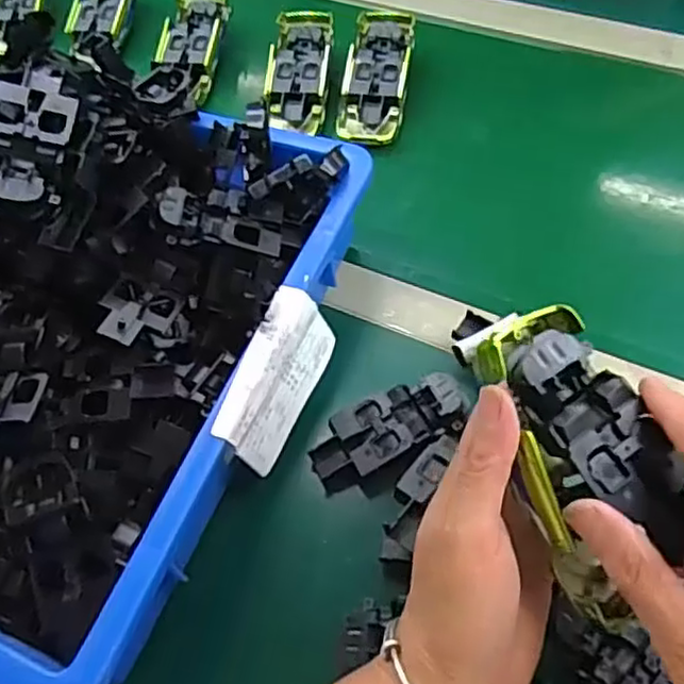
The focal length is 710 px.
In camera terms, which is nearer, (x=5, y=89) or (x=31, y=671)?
(x=31, y=671)

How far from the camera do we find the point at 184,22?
669 mm

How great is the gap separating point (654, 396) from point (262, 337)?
0.213m

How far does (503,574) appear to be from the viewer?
0.897ft

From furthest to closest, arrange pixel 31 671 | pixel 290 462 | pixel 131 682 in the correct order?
pixel 290 462, pixel 131 682, pixel 31 671

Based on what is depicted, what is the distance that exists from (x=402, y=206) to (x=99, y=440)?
0.945 ft

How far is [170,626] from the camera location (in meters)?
0.401

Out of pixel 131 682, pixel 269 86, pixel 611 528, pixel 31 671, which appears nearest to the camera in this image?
pixel 611 528

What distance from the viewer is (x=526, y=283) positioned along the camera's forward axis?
0.509 m

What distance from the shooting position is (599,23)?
2.011 feet

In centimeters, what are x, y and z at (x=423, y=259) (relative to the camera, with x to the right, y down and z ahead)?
(6.2, -6.3, 52.8)

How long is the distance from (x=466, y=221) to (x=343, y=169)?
12.4 cm

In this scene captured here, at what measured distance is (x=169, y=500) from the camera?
358 millimetres

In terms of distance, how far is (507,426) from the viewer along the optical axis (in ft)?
0.914

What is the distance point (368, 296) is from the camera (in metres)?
0.508

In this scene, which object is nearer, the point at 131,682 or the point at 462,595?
the point at 462,595

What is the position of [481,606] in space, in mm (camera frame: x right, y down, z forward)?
(52, 99, 268)

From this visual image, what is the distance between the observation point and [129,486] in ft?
1.285

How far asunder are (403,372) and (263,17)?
0.449m

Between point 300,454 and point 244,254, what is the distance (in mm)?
132

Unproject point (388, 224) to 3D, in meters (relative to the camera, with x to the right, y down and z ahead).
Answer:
(0.037, -0.092, 0.550)

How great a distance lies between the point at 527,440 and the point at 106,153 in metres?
0.313

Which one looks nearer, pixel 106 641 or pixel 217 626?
pixel 106 641
